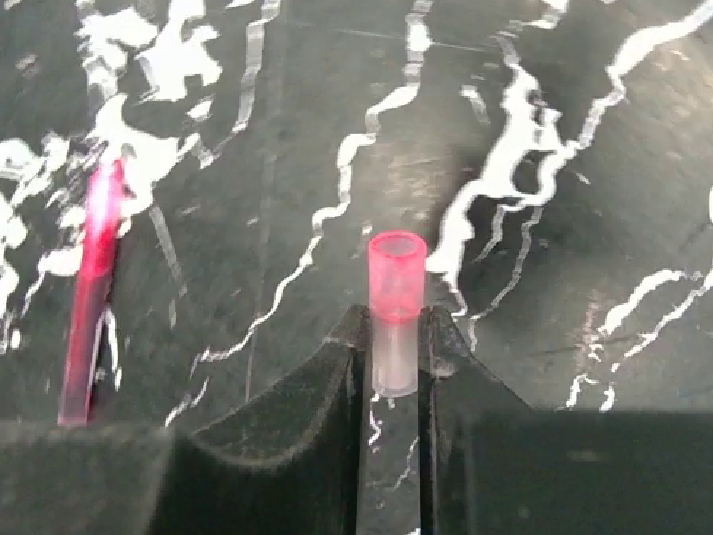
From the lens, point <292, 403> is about 0.089 m away.
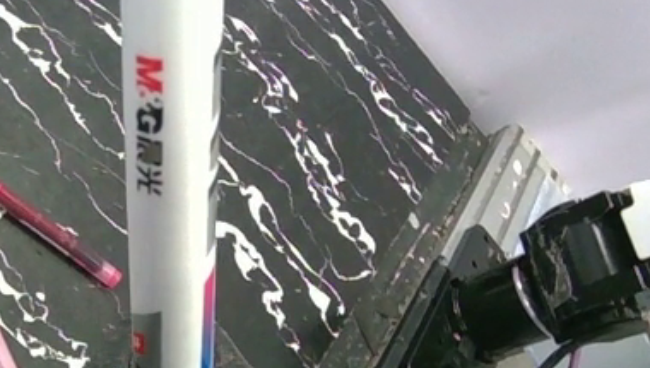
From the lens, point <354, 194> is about 0.567 m away.
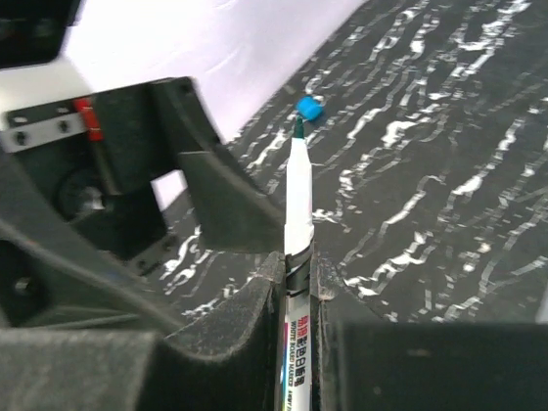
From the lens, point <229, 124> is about 0.701 m away.
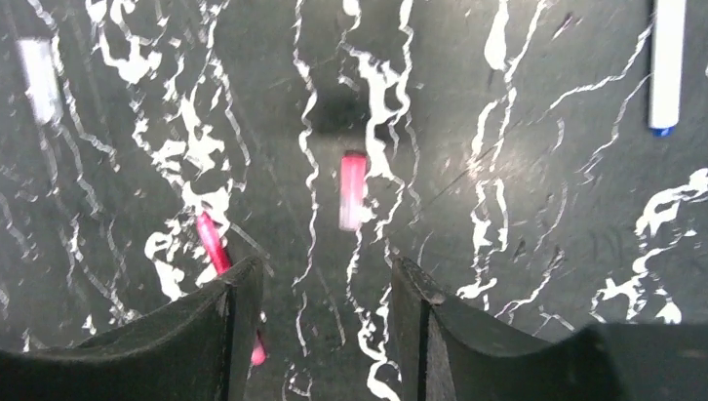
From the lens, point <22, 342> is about 0.315 m away.
